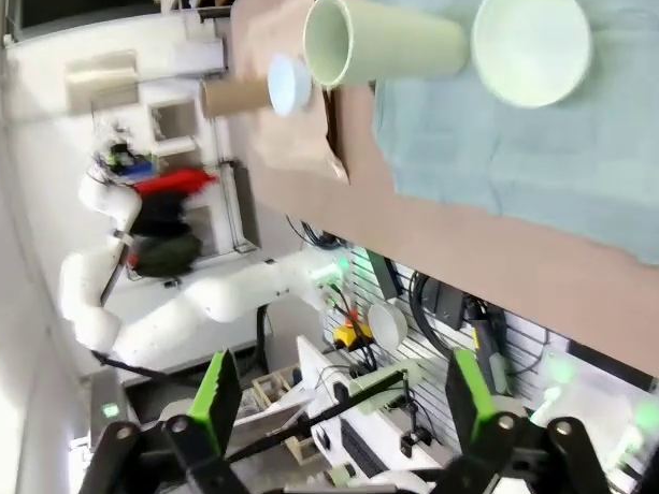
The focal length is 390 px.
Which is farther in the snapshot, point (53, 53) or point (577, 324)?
point (53, 53)

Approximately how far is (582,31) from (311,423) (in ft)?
2.40

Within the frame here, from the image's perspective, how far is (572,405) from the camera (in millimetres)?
431

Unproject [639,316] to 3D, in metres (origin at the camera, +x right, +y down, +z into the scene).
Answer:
(0.287, 0.063, 0.278)

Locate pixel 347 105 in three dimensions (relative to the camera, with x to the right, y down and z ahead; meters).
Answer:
(0.029, -0.230, 0.609)

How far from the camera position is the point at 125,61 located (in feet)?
10.60

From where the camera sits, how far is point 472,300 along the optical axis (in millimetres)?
641

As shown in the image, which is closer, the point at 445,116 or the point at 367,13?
the point at 367,13

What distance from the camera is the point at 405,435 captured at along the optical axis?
2.895 ft

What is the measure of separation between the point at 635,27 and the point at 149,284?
4.51m

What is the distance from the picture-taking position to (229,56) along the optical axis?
357.4 centimetres

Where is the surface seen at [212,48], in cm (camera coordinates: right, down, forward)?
(-118.4, -200.6, 349.4)

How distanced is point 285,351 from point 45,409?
8.854 ft

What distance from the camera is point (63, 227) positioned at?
3449 mm

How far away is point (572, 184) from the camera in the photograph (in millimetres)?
293

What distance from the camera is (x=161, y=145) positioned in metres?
3.66

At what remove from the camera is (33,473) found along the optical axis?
199.4 centimetres

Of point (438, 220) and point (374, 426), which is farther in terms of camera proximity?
point (374, 426)

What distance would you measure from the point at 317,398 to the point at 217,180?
3309mm

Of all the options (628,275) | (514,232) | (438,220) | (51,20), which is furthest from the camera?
(51,20)

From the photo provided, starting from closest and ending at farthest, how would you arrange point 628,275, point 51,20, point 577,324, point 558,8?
point 558,8 < point 628,275 < point 577,324 < point 51,20

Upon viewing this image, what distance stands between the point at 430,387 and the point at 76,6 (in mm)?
4390

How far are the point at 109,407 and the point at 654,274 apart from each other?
4.55 meters
